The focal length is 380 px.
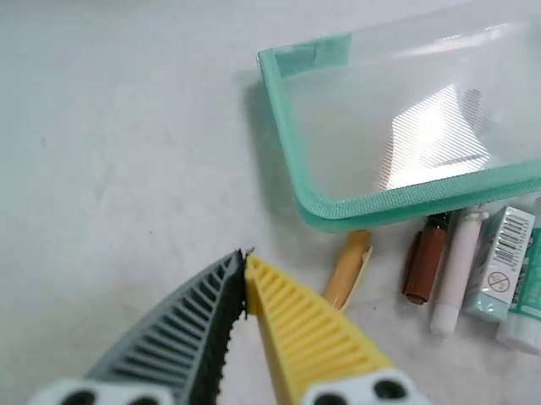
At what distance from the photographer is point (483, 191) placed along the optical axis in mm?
187

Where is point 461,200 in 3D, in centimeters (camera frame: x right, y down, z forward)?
(9.4, -0.1, 18.9)

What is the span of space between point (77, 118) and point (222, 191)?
0.407 ft

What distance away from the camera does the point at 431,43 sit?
28.0 cm

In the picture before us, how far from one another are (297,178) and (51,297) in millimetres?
157

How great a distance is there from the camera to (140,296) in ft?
0.712

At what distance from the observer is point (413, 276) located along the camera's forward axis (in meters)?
0.200

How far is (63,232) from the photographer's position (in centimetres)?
23.7

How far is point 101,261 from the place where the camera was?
227 millimetres

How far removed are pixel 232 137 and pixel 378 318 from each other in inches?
5.74

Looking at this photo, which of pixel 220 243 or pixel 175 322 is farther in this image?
pixel 220 243

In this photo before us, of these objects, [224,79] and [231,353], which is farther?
[224,79]

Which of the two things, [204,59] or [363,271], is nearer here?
[363,271]

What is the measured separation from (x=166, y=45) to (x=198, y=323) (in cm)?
25.8

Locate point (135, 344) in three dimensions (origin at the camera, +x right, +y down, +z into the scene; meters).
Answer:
(-0.032, 0.034, 0.091)

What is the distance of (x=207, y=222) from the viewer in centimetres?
23.3

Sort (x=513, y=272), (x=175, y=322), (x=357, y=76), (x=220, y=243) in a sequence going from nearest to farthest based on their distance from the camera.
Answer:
(x=175, y=322)
(x=513, y=272)
(x=220, y=243)
(x=357, y=76)

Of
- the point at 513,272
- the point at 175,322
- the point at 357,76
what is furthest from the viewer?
the point at 357,76

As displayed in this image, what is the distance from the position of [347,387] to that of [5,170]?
0.273 meters

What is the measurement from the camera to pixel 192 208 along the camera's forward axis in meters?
0.238

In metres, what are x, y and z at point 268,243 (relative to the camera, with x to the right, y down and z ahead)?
(-0.002, 0.025, 0.225)

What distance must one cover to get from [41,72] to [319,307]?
295 millimetres

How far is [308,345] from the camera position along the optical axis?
3.74 inches
